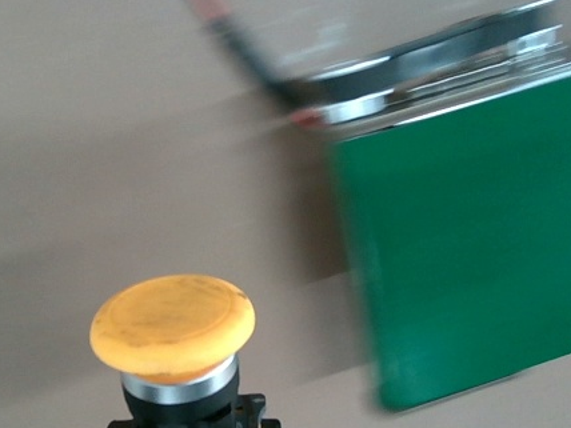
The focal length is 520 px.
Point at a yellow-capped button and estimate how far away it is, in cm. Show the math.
Position in the image: (167, 328)
Edges: (91, 329), (252, 329)
Apparent size = 252 - 91 = 161 px
Real size: about 3.9 cm
Depth = focal length * real size / apparent size = 520 * 3.9 / 161 = 12.6 cm
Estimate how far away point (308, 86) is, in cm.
26.2
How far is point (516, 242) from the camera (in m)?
0.240
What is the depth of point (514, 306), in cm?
25.4
